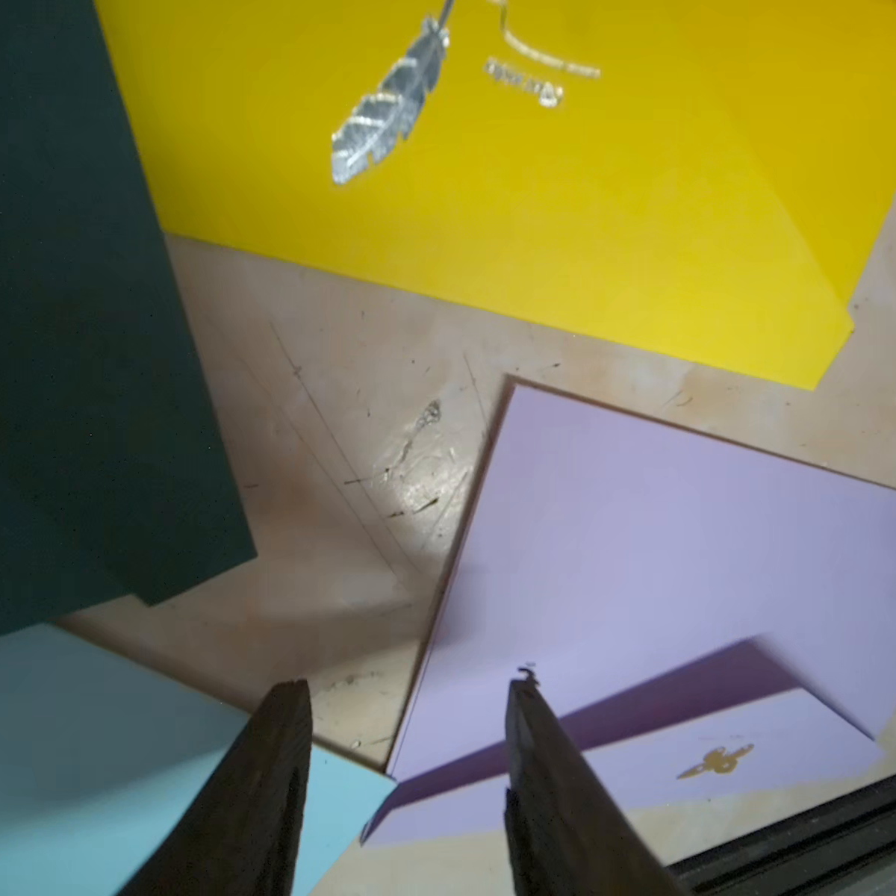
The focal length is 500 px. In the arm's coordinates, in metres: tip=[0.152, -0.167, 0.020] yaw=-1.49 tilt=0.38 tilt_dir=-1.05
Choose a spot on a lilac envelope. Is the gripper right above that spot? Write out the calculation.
Lilac envelope: pixel (701, 580)
Going straight down, the gripper lands at: (375, 663)
Error right in the image ≈ 0.092 m
Error up in the image ≈ -0.001 m
Image right, in the arm's axes = (cos(yaw), sin(yaw)) = (cos(-1.49), sin(-1.49)) = (0.081, -0.997)
Image up, in the arm's axes = (-sin(yaw), cos(yaw)) = (0.997, 0.081)
Move = error right × image right + error up × image up = 0.092 × (0.081, -0.997) + (-0.001) × (0.997, 0.081) = (0.006, -0.092) m
Goal = tip + move = (0.152, -0.167) + (0.006, -0.092) = (0.158, -0.259) m
Distance to move = √(0.006² + (-0.092)²) = 0.092 m
Lined up (within 0.02 m)? 0.092 ≥ 0.02, so no
